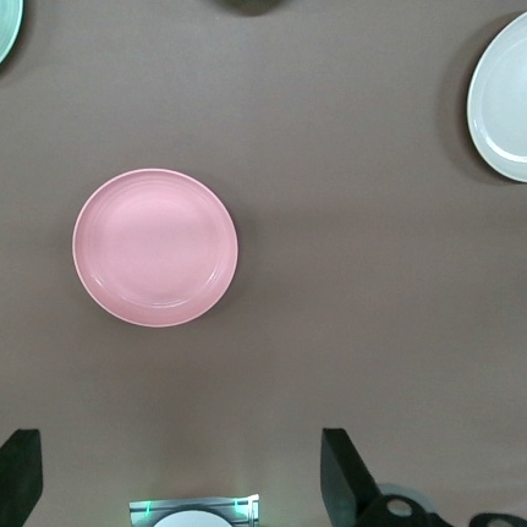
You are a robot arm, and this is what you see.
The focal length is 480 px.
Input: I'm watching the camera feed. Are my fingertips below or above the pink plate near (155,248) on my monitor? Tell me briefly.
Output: The fingertips appear below the pink plate near (155,248) in the image.
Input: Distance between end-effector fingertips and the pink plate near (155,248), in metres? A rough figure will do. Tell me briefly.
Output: Estimated at 0.44 metres.
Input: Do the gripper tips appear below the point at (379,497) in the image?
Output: No.
